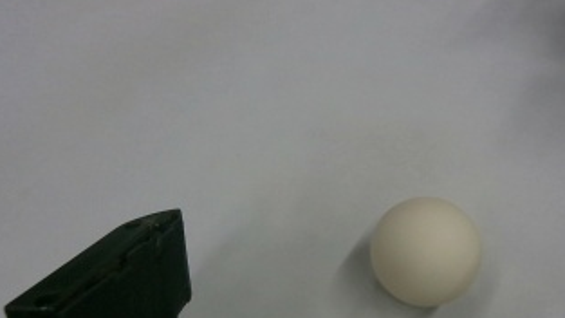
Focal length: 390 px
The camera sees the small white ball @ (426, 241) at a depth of 5 inches.
